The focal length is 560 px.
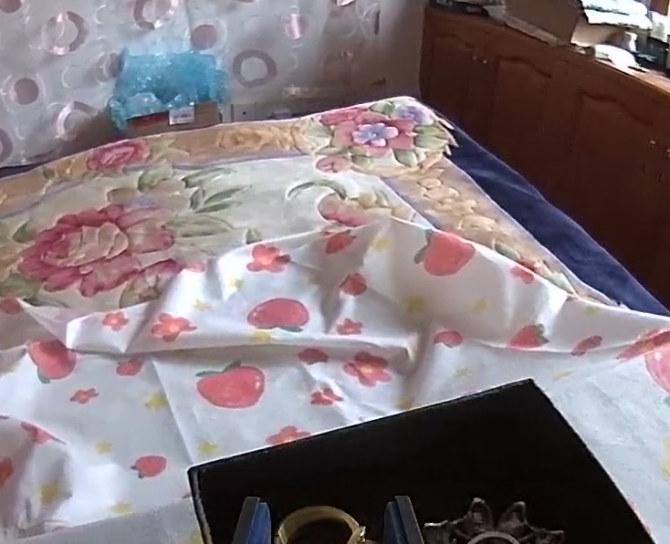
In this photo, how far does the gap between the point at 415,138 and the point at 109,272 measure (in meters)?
0.73

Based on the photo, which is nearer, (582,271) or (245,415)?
(245,415)

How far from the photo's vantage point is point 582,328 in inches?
22.15

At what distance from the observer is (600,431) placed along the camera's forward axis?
0.814 feet

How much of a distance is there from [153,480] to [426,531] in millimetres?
397

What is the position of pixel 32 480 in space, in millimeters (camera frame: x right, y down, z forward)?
(-284, 183, 442)

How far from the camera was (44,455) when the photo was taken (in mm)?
463

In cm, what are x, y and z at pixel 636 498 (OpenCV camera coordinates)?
(13.9, 9.7, 21.4)

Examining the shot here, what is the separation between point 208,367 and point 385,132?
30.90 inches

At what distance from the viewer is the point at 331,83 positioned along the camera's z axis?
6.531ft

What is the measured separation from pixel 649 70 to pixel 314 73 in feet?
3.69

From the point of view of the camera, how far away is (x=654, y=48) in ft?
4.75

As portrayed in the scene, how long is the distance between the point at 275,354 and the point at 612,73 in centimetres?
123.1

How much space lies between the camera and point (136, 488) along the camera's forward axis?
483 mm

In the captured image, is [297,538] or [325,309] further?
[325,309]

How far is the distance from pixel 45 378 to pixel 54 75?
1.38 m

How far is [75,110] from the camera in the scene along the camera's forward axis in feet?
5.55

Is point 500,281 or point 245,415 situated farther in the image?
point 500,281

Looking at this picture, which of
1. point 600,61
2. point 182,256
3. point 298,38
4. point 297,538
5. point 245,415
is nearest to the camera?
point 297,538

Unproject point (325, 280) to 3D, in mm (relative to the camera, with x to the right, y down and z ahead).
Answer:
(-13, 12, 787)

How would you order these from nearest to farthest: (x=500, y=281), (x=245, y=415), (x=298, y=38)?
1. (x=245, y=415)
2. (x=500, y=281)
3. (x=298, y=38)

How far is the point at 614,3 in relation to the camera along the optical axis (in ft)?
4.57

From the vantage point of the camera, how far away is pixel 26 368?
23.65 inches
